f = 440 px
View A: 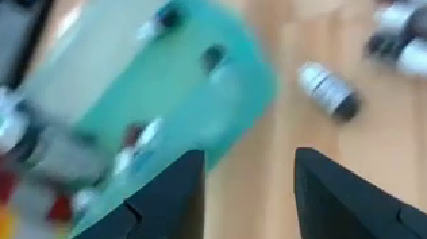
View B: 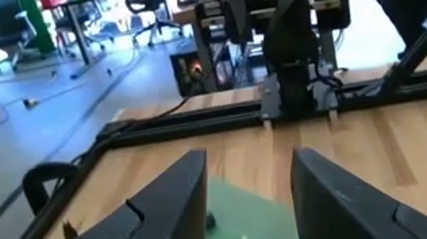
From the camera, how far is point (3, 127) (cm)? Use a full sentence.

The z-distance from the camera to point (3, 127) is 366.1 cm.

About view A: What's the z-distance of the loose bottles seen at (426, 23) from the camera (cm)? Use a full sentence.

From where the picture was taken, the loose bottles seen at (426, 23) is about 24.7 cm away.

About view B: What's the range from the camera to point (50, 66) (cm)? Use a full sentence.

Relative to the camera, point (50, 66) sits at a depth of 483.2 cm.

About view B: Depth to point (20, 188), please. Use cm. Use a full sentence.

Measured from the camera, point (20, 188) is 261.1 cm away.

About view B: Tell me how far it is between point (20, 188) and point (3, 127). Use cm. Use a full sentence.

Point (20, 188) and point (3, 127) are 126.7 cm apart.

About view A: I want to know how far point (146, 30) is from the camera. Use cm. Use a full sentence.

The range from the camera to point (146, 30) is 41.0 cm.

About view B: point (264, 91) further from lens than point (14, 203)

nope

